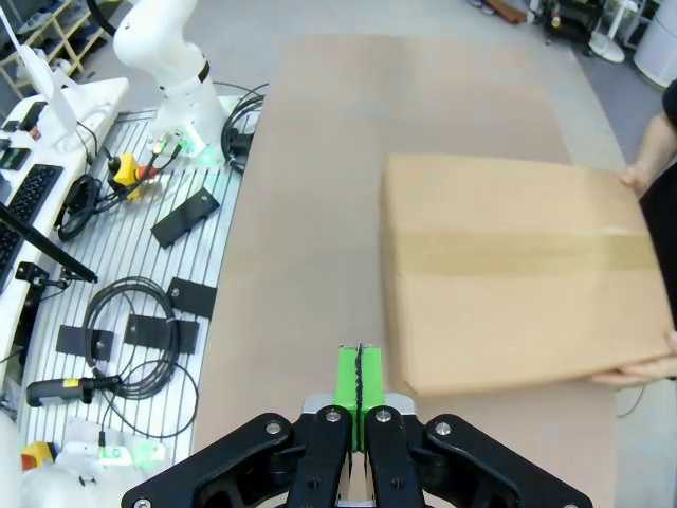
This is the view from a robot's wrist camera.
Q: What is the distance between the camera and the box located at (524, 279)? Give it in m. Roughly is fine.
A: 0.35 metres or so.
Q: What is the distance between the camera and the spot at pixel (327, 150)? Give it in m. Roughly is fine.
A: 0.63 metres or so.
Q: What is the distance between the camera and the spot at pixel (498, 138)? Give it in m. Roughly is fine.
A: 0.63 metres or so.
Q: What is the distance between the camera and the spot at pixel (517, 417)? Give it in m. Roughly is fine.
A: 0.44 metres or so.
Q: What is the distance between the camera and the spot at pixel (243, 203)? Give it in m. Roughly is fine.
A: 0.60 metres or so.
